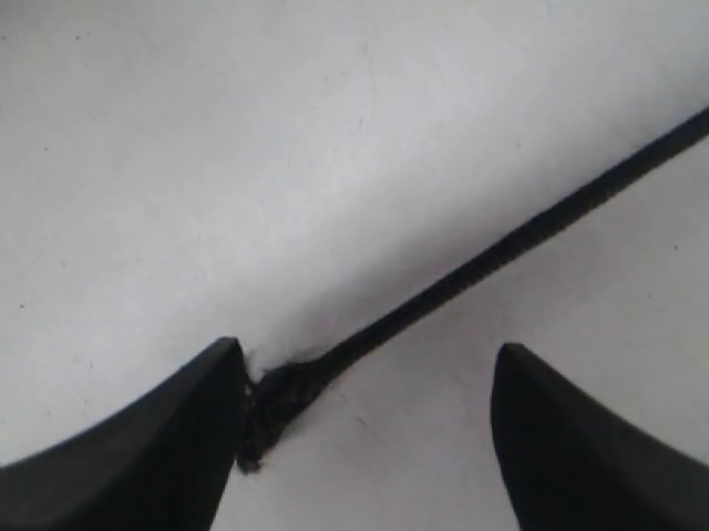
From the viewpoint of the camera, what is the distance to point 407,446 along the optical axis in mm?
164

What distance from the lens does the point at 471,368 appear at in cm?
16.1

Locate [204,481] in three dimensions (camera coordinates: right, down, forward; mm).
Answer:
(-26, 42, 96)

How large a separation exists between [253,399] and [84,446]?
0.313 ft

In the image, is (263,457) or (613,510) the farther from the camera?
(263,457)

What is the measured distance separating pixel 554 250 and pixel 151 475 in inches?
4.80

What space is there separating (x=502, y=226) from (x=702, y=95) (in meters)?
0.06

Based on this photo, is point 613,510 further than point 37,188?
No

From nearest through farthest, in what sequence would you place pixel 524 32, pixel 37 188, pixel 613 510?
pixel 613 510 < pixel 524 32 < pixel 37 188

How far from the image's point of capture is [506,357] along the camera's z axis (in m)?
0.11

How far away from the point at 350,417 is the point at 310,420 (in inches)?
0.49

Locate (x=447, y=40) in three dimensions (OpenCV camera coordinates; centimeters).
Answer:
(2.6, -5.7, 15.5)

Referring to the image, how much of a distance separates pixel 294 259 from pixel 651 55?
0.376 ft

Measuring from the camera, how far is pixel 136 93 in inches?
6.58

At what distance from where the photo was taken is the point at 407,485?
0.17 m

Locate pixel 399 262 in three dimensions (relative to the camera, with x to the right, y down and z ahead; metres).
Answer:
(0.014, 0.006, 0.161)

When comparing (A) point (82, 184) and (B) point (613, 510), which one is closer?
(B) point (613, 510)

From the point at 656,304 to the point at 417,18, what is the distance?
0.344 feet

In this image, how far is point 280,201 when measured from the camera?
164 mm

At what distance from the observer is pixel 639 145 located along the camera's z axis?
0.497 feet

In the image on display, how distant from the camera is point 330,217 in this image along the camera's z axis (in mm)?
162

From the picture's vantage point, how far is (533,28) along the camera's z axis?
15.2 centimetres

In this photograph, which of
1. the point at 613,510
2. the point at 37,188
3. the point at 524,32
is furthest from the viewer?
the point at 37,188
